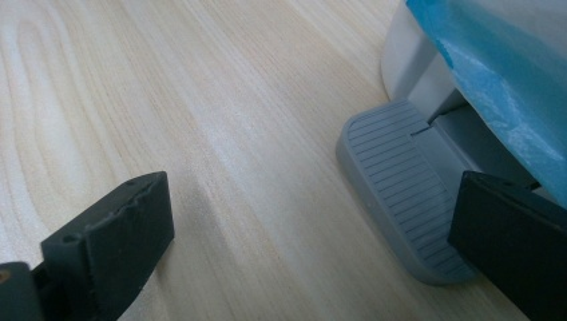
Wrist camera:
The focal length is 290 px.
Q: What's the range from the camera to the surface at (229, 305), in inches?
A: about 3.6 inches
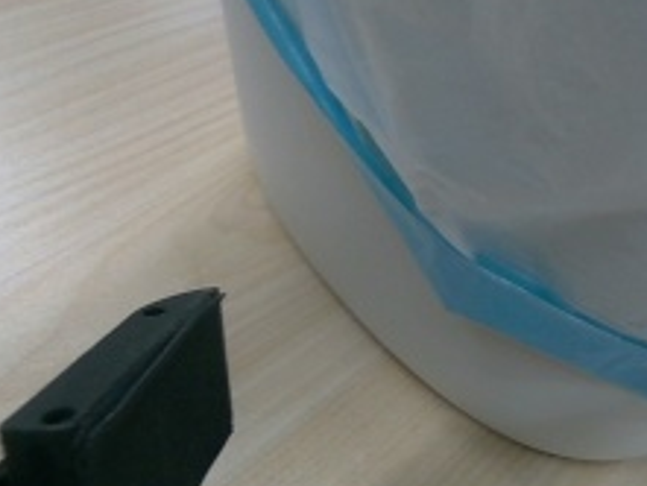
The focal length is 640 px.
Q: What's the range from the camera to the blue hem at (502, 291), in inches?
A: about 4.0 inches
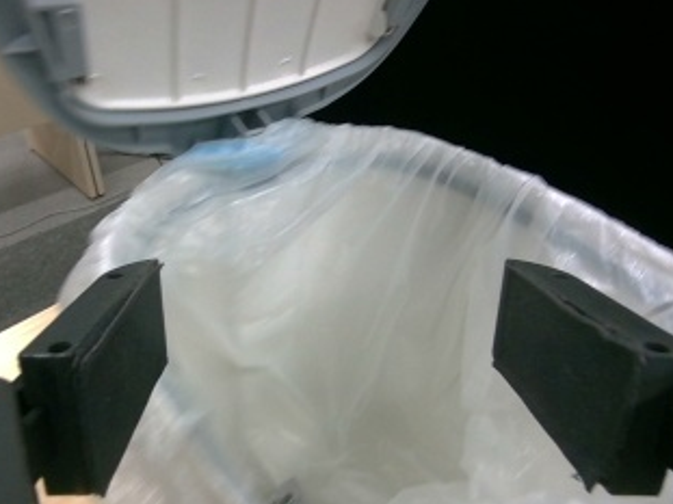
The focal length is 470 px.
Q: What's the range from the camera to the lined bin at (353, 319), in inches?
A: about 10.7 inches
